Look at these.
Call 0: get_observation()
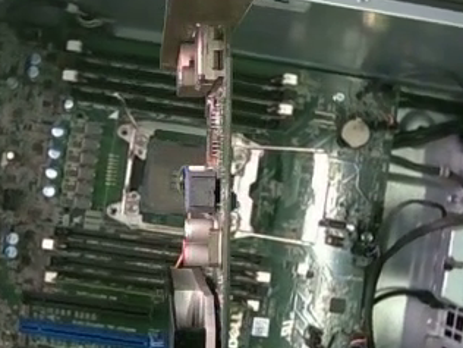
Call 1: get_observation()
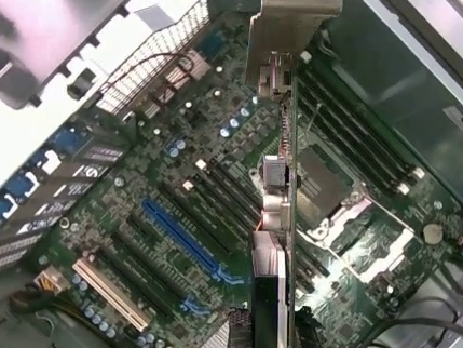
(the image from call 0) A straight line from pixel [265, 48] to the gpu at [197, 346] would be 28.4 centimetres long.
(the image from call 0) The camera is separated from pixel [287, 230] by 41.4 centimetres.
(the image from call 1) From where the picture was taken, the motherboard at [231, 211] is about 38.9 centimetres away.
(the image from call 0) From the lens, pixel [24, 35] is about 39.5 centimetres away.
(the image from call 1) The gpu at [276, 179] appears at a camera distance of 15.1 centimetres.
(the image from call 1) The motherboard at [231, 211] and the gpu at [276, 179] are 24.1 centimetres apart.
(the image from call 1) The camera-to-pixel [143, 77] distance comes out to 34.1 centimetres.
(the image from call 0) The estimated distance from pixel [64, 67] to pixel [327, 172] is 19.1 centimetres.
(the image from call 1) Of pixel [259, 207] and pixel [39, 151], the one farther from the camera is pixel [259, 207].
